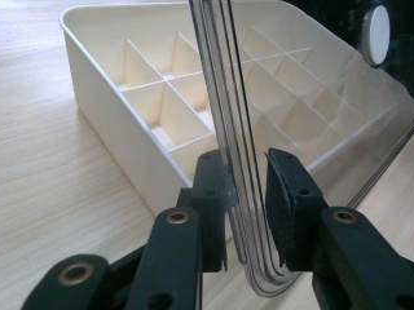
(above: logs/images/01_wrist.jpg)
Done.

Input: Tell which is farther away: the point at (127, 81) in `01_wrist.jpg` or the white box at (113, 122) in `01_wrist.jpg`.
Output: The point at (127, 81) in `01_wrist.jpg`
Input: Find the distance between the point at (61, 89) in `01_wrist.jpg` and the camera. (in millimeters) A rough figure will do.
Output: 258 mm
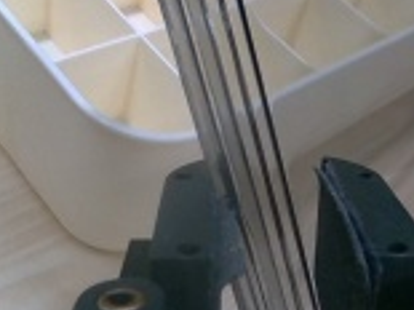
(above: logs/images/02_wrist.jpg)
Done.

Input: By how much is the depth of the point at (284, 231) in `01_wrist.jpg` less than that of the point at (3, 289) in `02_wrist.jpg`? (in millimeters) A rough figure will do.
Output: 119 mm
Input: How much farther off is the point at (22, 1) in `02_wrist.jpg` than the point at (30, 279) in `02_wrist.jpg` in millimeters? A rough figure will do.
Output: 54 mm
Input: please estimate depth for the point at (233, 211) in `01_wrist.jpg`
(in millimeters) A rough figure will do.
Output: 92 mm
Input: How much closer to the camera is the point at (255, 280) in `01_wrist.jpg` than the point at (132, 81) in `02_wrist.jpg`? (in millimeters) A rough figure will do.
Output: 136 mm
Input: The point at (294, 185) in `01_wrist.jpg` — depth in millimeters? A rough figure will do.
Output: 80 mm
